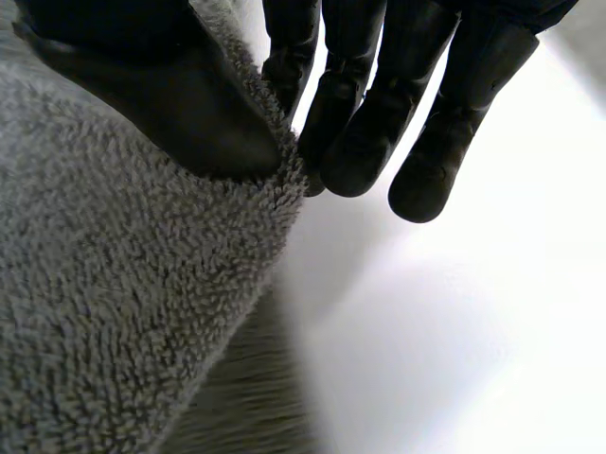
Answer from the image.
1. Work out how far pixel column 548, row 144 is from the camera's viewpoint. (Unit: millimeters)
~382mm
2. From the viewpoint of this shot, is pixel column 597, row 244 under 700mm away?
yes
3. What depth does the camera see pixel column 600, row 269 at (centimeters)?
~32.9cm
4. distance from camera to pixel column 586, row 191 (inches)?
~14.7in
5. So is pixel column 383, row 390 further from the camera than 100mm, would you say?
yes
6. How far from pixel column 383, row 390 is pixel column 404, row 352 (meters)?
~0.028m
